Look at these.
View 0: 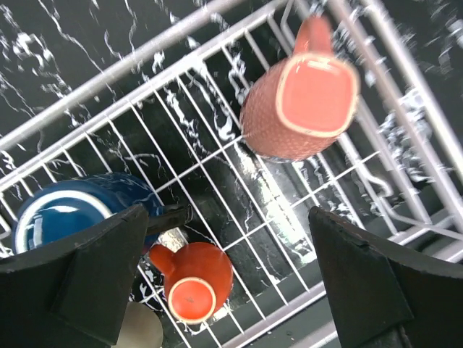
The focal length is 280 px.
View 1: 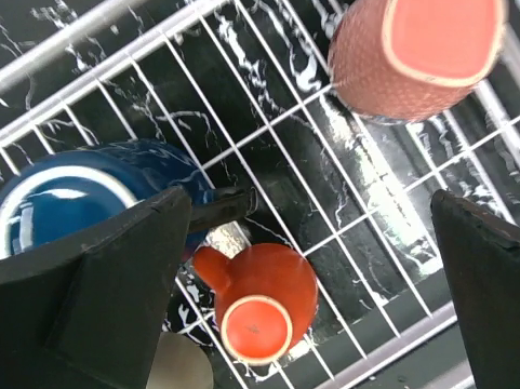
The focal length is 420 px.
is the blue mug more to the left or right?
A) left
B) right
A) left
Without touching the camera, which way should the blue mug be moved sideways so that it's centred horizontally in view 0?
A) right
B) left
A) right
